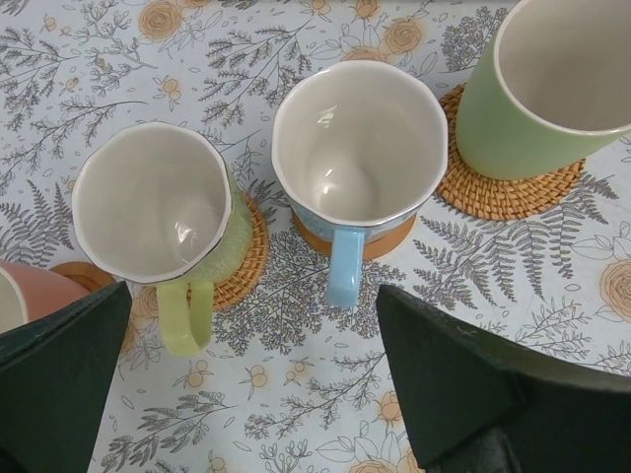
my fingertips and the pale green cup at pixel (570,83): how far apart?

roughly 23.5cm

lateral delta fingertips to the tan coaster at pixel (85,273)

left 13.3cm

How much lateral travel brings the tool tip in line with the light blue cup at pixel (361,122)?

right 6.3cm

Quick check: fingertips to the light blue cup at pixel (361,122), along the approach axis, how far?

roughly 13.0cm

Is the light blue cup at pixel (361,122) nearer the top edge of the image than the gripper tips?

yes

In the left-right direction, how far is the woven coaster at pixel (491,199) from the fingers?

right 16.5cm

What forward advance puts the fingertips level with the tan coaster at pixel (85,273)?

roughly 11.2cm

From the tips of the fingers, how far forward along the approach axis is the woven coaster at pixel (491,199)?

roughly 12.9cm

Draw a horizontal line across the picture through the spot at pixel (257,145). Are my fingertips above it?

no

